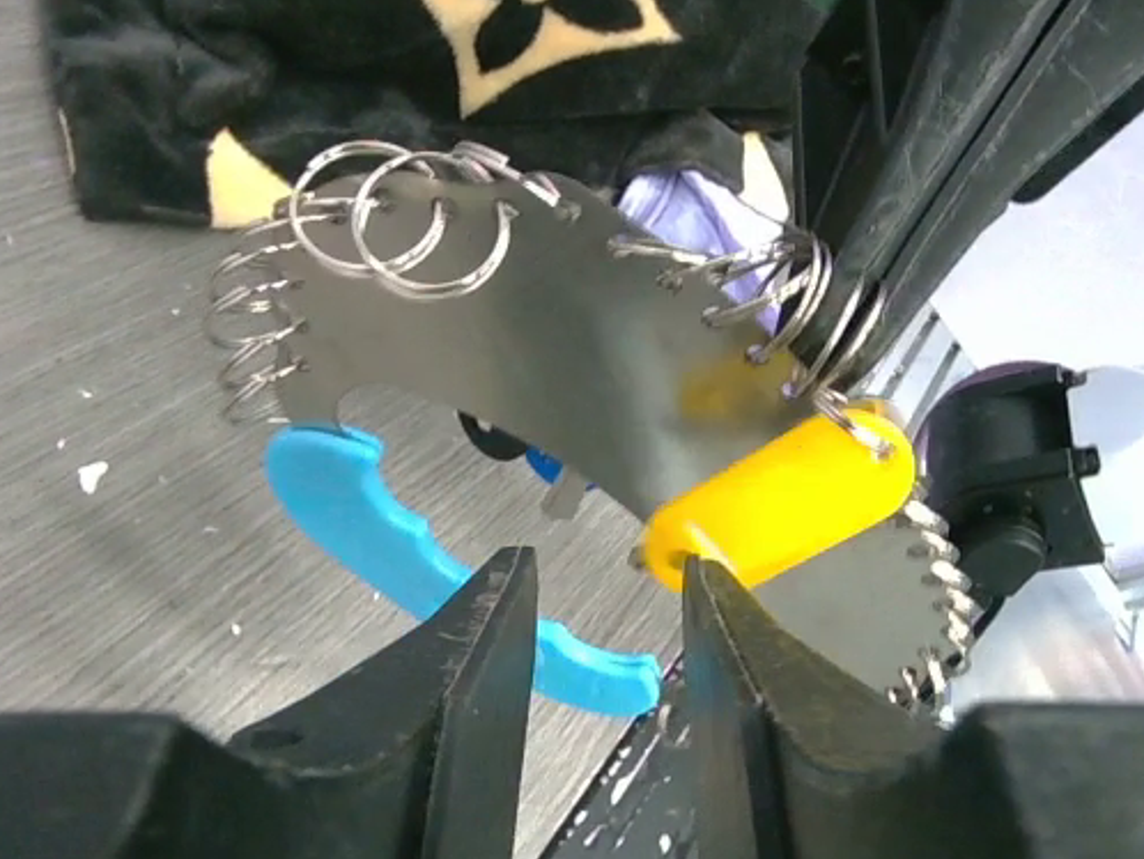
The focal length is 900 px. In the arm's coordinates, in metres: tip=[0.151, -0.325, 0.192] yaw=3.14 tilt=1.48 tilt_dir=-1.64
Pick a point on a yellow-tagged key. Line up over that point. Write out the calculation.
Yellow-tagged key: pixel (779, 499)
Going straight down, the gripper lands at: (242, 776)
Gap right in the image ≈ 0.017 m
Gap up in the image ≈ 0.008 m
Image right, in the arm's axes = (cos(yaw), sin(yaw)) = (cos(3.14), sin(3.14)) = (-1.000, 0.002)
Image up, in the arm's axes = (-sin(yaw), cos(yaw)) = (-0.002, -1.000)
Move = gap right × image right + gap up × image up = 0.017 × (-1.000, 0.002) + 0.008 × (-0.002, -1.000) = (-0.017, -0.008) m
Target = tip + move = (0.151, -0.325) + (-0.017, -0.008) = (0.134, -0.333) m
Distance to move = √((-0.017)² + (-0.008)²) = 0.019 m
Already lined up (within 0.02 m)? 0.019 < 0.02, so yes
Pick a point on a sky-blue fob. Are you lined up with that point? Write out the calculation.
Sky-blue fob: pixel (377, 520)
Going straight down, the gripper lands at: (242, 776)
Gap right in the image ≈ -0.019 m, ignoring height (the point only appears right of the landing spot because of the viewpoint)
Gap up in the image ≈ 0.026 m
Image right, in the arm's axes = (cos(yaw), sin(yaw)) = (cos(3.14), sin(3.14)) = (-1.000, 0.002)
Image up, in the arm's axes = (-sin(yaw), cos(yaw)) = (-0.002, -1.000)
Move = gap right × image right + gap up × image up = -0.019 × (-1.000, 0.002) + 0.026 × (-0.002, -1.000) = (0.019, -0.026) m
Target = tip + move = (0.151, -0.325) + (0.019, -0.026) = (0.170, -0.351) m
Distance to move = √(0.019² + (-0.026)²) = 0.032 m
Lined up (within 0.02 m)? 0.032 ≥ 0.02, so no
